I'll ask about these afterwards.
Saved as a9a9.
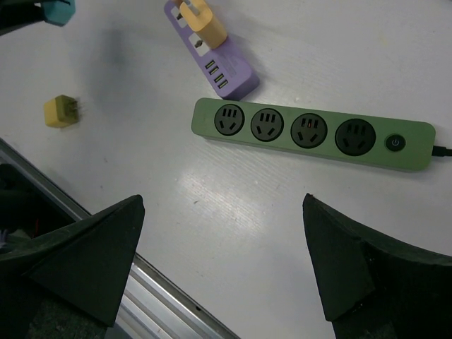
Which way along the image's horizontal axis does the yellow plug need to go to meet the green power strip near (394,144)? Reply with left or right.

right

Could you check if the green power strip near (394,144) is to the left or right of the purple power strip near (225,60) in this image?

right

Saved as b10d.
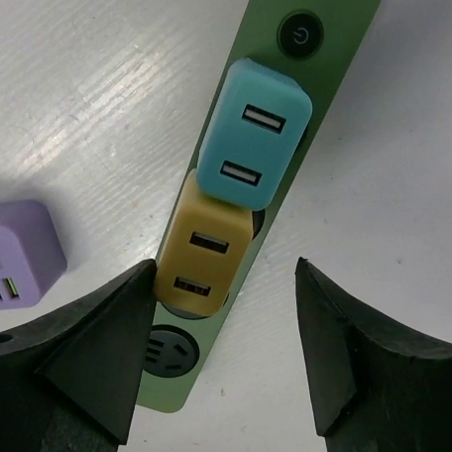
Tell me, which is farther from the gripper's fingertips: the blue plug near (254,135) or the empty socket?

empty socket

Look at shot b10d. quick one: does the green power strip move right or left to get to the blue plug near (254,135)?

left

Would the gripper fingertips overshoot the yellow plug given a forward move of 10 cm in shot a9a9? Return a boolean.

False

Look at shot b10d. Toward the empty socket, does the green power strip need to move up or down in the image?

down

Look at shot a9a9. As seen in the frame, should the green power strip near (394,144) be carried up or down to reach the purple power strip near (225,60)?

up

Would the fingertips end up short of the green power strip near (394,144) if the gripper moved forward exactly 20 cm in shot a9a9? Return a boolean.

False

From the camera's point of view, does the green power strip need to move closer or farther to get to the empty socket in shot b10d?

farther

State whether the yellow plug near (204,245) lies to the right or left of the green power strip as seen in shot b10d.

left

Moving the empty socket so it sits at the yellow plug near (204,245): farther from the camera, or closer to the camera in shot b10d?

closer

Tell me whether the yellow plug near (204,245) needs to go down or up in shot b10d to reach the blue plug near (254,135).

up

